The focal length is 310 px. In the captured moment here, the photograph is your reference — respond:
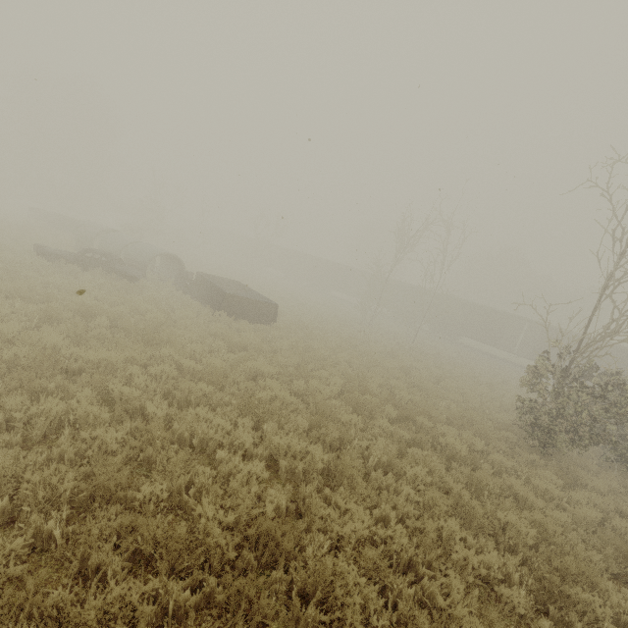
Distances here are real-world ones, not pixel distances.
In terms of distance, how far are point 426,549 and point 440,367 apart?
1469 cm

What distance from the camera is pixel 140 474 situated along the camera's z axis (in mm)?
4832

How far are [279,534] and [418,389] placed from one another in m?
10.3

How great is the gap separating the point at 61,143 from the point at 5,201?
14.2 metres

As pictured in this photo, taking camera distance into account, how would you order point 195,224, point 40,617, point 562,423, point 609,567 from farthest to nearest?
point 195,224, point 562,423, point 609,567, point 40,617

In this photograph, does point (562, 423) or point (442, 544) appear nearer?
point (442, 544)

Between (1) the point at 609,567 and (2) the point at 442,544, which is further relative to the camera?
(1) the point at 609,567

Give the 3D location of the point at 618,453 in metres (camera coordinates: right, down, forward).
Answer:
(9.82, 4.51, 10.12)

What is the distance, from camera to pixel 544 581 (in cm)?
473

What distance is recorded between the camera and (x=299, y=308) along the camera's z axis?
24609 millimetres

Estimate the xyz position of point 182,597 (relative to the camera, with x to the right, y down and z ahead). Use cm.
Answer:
(-133, 285, 316)

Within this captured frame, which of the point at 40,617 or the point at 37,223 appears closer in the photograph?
the point at 40,617

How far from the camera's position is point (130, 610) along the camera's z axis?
2.90 metres

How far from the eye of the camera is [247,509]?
14.1 ft

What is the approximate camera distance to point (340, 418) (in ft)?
27.4

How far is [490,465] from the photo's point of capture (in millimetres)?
8539

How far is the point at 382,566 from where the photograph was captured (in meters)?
4.13

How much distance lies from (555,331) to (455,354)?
431 inches

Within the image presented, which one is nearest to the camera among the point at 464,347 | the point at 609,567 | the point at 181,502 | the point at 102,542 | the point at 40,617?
the point at 40,617

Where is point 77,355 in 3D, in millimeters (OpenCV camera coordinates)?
(-5489, 966, 7273)
